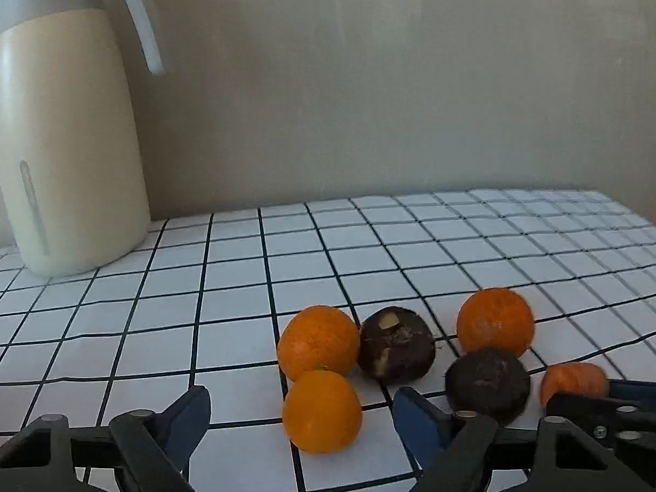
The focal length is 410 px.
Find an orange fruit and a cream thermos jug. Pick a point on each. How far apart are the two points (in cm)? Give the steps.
Orange fruit: pixel (322, 418), depth: about 14.9 cm
Cream thermos jug: pixel (65, 148), depth: about 25.4 cm
Difference in the image plane: about 24.4 cm
Depth difference = 25.4 - 14.9 = 10.5 cm
Total distance = sqrt(difference in the image plane^2 + depth difference^2) = sqrt(24.4^2 + 10.5^2) = 26.6 cm
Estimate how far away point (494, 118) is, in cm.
39.8
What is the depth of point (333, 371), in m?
0.165
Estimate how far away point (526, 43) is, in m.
0.350
